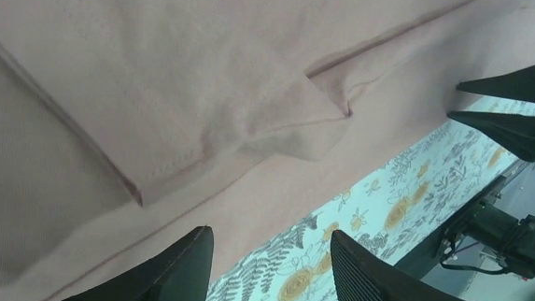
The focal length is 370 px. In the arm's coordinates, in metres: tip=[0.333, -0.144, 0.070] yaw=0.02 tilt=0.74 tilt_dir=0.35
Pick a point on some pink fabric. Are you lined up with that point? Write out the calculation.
Pink fabric: at (384, 37)
Going straight down, the gripper lands at: (195, 175)
Gap right in the picture ≈ 0.140 m
Gap up in the picture ≈ 0.043 m
Picture right, in the arm's axes = (cos(yaw), sin(yaw)) = (cos(0.02), sin(0.02)) = (1.000, 0.020)
Picture up, in the arm's axes = (-sin(yaw), cos(yaw)) = (-0.020, 1.000)
Move = gap right · picture right + gap up · picture up = 0.140 · (1.000, 0.020) + 0.043 · (-0.020, 1.000) = (0.139, 0.046) m
Target = tip + move = (0.333, -0.144) + (0.139, 0.046) = (0.472, -0.098) m
Length of the move = √(0.139² + 0.046²) = 0.146 m
Lined up (within 0.02 m)? 0.146 ≥ 0.02, so no
